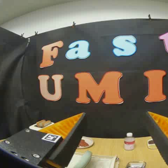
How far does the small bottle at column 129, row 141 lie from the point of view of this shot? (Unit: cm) About 50.0 cm.
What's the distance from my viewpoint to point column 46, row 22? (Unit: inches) About 48.5 in.
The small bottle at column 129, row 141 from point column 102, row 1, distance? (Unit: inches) About 67.2 in.
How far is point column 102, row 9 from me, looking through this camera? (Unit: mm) About 1029 mm.
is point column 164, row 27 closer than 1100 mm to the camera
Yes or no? Yes.
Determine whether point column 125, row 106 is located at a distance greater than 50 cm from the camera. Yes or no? Yes.
